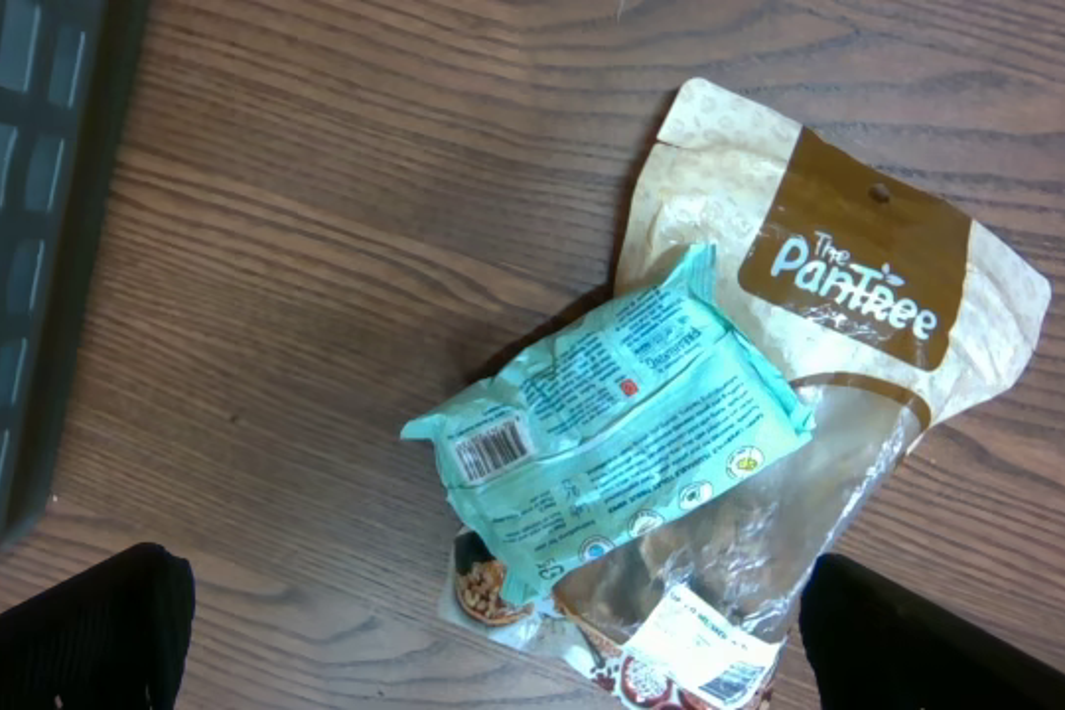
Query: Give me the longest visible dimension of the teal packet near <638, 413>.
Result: around 0.113 m
